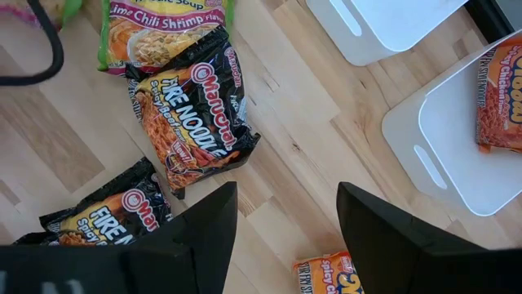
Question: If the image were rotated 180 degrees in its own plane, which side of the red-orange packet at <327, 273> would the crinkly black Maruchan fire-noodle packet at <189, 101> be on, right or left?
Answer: Right

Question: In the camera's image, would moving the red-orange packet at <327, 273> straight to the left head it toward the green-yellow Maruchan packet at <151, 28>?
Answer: Yes

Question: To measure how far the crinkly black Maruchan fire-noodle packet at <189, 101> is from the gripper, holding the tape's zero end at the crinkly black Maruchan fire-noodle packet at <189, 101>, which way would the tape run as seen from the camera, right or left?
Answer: Right

